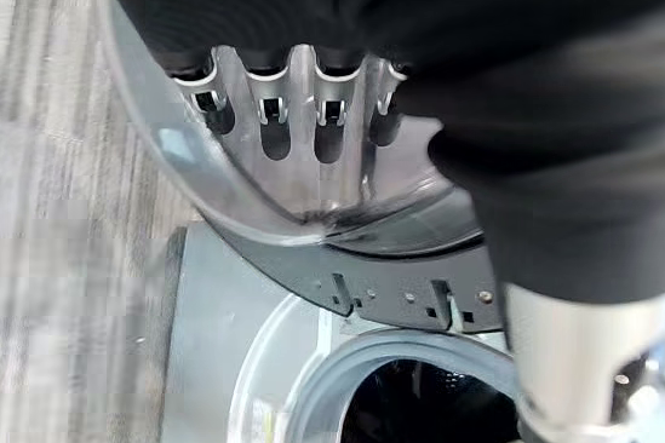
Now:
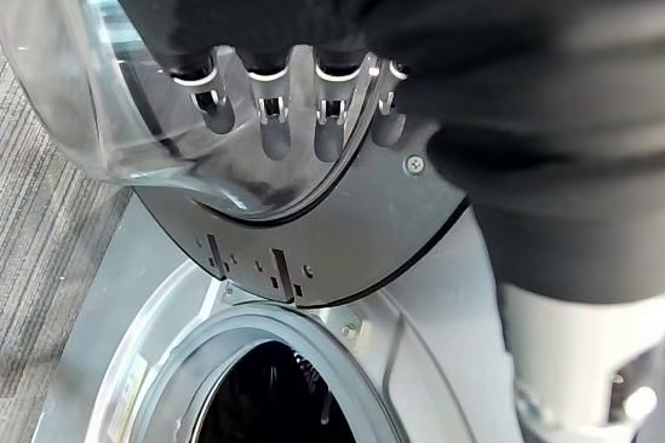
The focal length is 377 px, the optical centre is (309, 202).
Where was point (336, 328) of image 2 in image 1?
hidden
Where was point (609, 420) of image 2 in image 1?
on the gripper
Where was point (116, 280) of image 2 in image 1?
[198, 327]
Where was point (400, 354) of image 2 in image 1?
hidden
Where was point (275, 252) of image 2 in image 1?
[434, 282]
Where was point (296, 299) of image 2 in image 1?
[459, 325]
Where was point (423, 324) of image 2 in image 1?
hidden
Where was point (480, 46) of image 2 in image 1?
on the gripper
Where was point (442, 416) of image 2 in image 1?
out of view
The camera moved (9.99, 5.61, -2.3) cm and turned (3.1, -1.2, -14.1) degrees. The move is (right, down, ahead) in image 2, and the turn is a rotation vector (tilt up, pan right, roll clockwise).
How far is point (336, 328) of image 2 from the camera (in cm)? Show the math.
Match in image 1: hidden, so can't triangulate
Estimated depth ≈ 27.9 cm
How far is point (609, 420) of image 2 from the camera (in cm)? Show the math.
Match in image 1: it moves with the camera, so can't triangulate
Estimated depth ≈ 7.4 cm
